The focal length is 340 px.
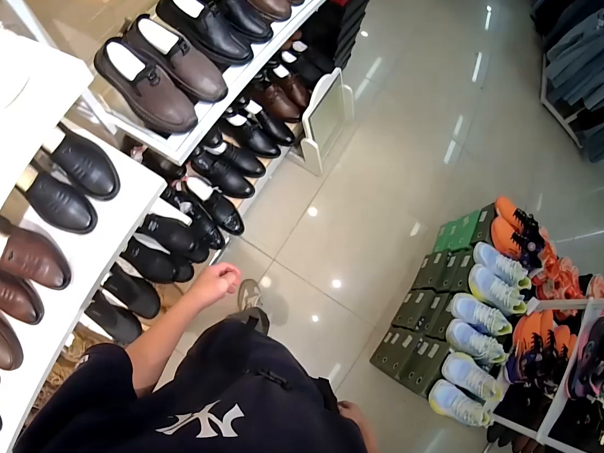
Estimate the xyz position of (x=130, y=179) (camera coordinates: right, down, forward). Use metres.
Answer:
(-0.364, -0.108, 0.656)

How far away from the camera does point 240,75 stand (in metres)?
0.76

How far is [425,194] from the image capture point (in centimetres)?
199.0

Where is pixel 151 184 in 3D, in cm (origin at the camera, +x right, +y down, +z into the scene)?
(-31.7, -9.5, 66.9)

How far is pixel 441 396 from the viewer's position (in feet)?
3.10

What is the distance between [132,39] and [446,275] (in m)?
1.43

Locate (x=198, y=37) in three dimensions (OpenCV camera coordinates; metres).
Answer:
(-0.222, -0.457, 0.686)

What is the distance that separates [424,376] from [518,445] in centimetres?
57.0

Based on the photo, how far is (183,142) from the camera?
69.8 cm

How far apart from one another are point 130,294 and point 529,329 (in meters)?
1.42

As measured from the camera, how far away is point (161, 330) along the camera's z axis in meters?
0.46

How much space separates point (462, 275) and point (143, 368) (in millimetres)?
1258

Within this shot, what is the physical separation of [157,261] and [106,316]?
0.23 metres

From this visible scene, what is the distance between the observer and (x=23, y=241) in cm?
51.3

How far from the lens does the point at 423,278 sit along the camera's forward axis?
5.103 feet

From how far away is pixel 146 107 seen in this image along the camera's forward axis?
61.7cm

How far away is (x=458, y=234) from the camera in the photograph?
148.4 centimetres
